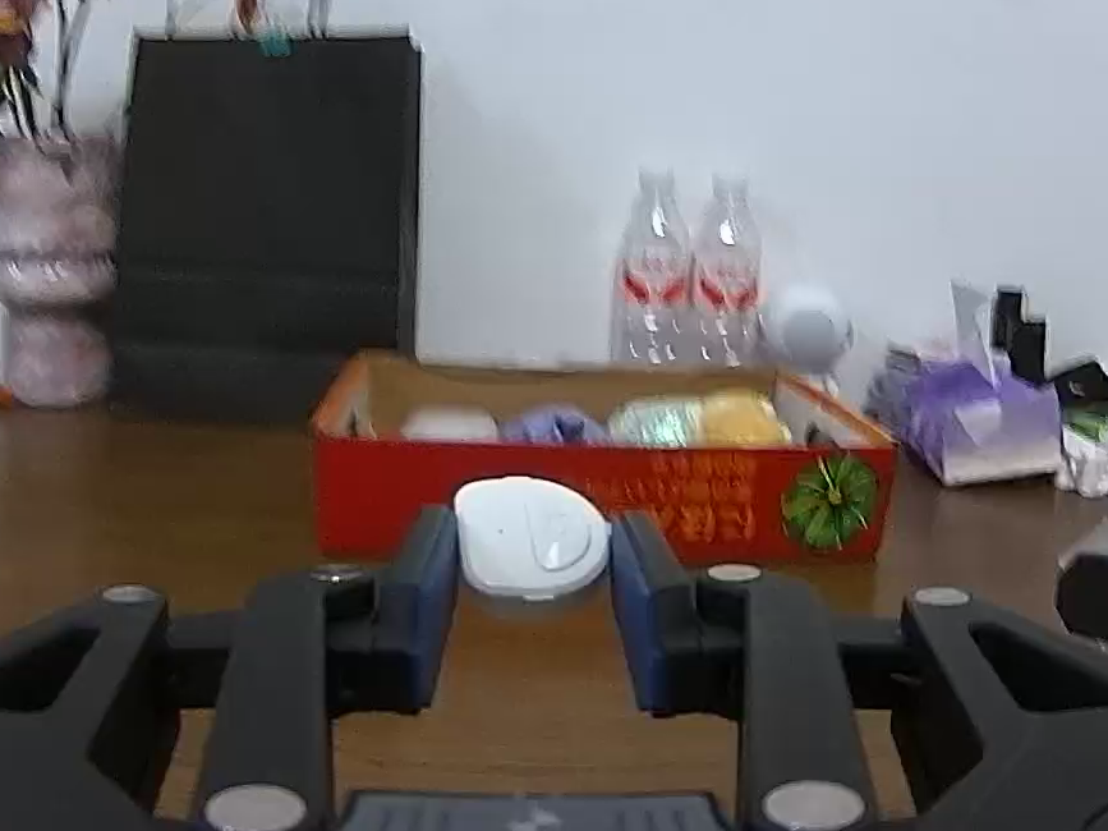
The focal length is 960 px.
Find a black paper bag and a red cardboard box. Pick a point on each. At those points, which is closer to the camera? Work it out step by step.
Black paper bag: pixel (270, 170), depth ≈ 74.9 cm
Red cardboard box: pixel (815, 499), depth ≈ 51.3 cm
Comparison: 51.3 < 74.9
Answer: red cardboard box
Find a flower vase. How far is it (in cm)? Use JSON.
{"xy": [49, 216], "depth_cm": 74.0}
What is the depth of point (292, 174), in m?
0.748
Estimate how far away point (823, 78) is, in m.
0.858
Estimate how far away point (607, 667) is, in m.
0.394
